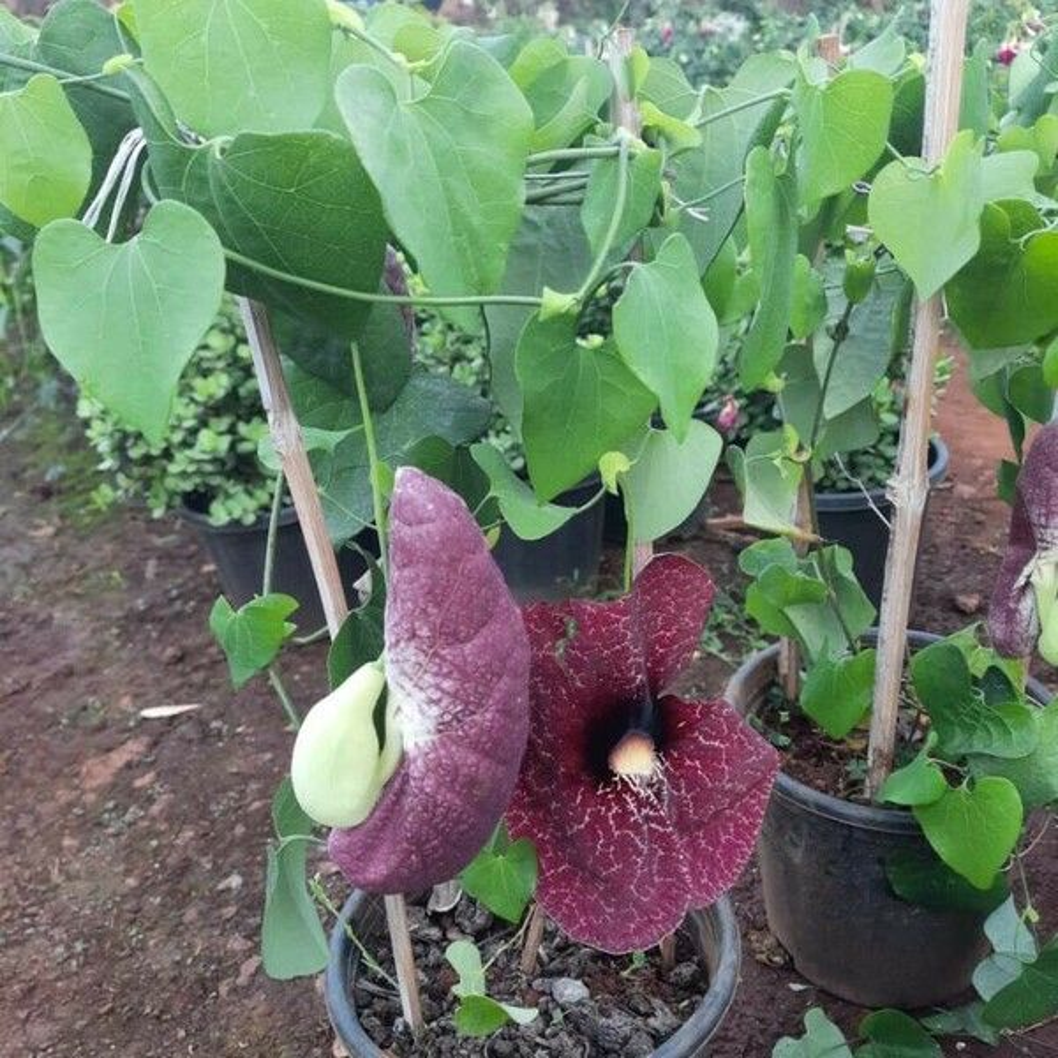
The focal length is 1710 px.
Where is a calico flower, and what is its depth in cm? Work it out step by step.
Pixel: (425, 707)
Opposite edges: (390, 891), (461, 499)
Size in pixels = sqrt((461 - 390)**2 + (891 - 499)**2) = 398 px
True size ~ 14.7 cm
Depth = focal length * true size / size in pixels = 1710 * 14.7 / 398 = 63.2 cm
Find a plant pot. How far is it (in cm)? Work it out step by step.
Pixel: (854, 886)
Opposite edges: (741, 667), (917, 1005)
Size in pixels = sqrt((917 - 741)**2 + (1005 - 667)**2) = 381 px
True size ~ 25.1 cm
Depth = focal length * true size / size in pixels = 1710 * 25.1 / 381 = 112.7 cm
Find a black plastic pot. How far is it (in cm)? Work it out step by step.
Pixel: (681, 1044)
Opposite edges: (328, 970), (737, 977)
Size in pixels = sqrt((737 - 328)**2 + (977 - 970)**2) = 409 px
True size ~ 21.3 cm
Depth = focal length * true size / size in pixels = 1710 * 21.3 / 409 = 89.1 cm
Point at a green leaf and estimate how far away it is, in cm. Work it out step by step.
Pixel: (445, 164)
Opposite edges: (445, 52), (476, 327)
Size in pixels = sqrt((476 - 445)**2 + (327 - 52)**2) = 277 px
True size ~ 10.2 cm
Depth = focal length * true size / size in pixels = 1710 * 10.2 / 277 = 63.0 cm
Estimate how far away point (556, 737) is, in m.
0.728
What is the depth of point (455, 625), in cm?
62.4
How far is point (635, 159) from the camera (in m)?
0.696
